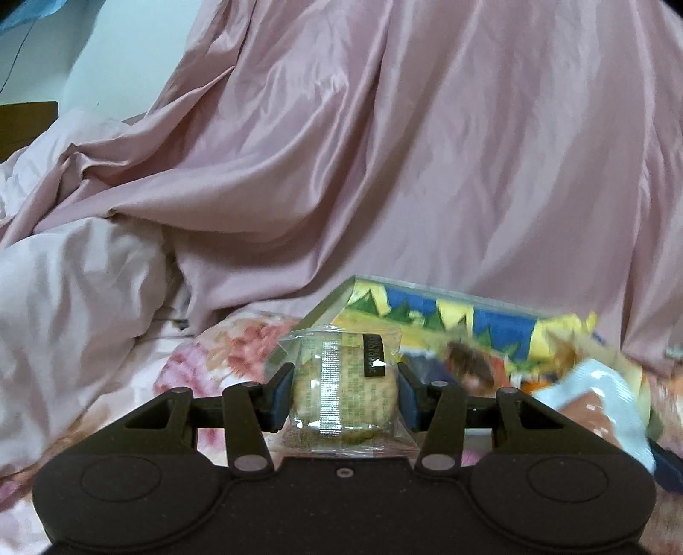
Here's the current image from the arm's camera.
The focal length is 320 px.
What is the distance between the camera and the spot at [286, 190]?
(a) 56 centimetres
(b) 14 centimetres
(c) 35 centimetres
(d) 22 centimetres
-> c
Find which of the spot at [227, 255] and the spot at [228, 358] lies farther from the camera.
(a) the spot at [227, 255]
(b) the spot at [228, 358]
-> a
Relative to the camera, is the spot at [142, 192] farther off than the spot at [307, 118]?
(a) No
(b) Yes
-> a
